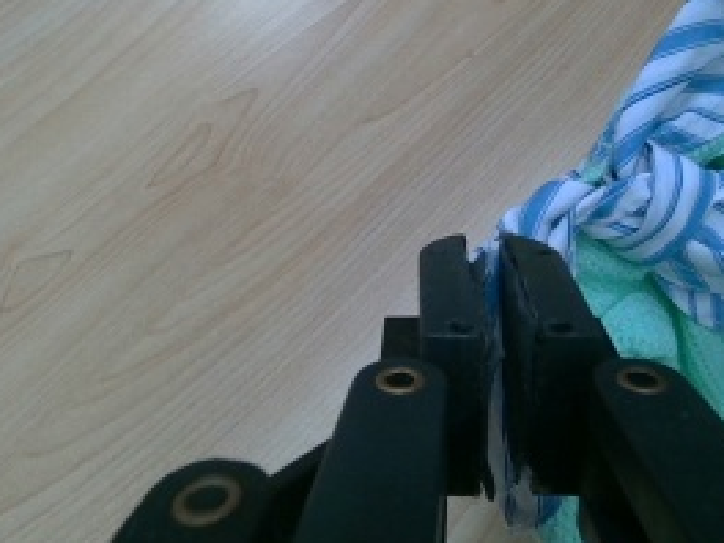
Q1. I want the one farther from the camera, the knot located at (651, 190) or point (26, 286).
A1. Point (26, 286).

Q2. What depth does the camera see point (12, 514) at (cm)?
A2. 20.3 centimetres.

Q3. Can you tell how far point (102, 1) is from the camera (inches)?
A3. 11.6 inches.

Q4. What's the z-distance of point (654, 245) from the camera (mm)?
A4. 107 millimetres.

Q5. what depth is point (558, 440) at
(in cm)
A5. 7.6 centimetres.

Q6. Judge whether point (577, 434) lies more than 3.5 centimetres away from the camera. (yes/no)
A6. Yes.

